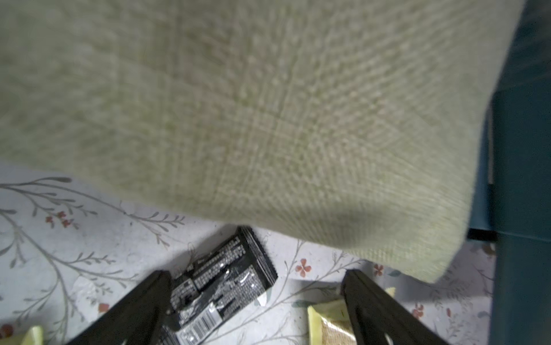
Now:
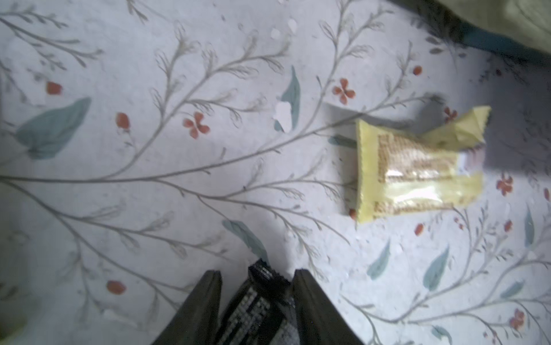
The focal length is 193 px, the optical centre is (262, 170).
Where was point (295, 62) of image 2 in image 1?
[270, 255]
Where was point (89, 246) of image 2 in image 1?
out of view
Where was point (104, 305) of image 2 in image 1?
out of view
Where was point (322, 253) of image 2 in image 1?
out of view
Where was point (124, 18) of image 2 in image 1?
[155, 248]
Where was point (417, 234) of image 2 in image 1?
out of view
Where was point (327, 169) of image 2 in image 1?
[290, 326]
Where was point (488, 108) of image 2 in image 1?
[393, 286]
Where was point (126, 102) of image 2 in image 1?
hidden
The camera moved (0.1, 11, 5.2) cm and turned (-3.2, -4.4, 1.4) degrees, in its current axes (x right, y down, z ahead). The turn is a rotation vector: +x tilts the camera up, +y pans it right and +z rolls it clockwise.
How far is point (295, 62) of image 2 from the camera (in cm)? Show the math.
Match in image 1: (270, 255)
Lens distortion: small, but non-square pixels can throw off triangulation
Depth ≈ 10.5 cm
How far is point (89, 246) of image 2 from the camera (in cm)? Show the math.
Match in image 1: out of view, so can't triangulate
Depth ≈ 8.4 cm
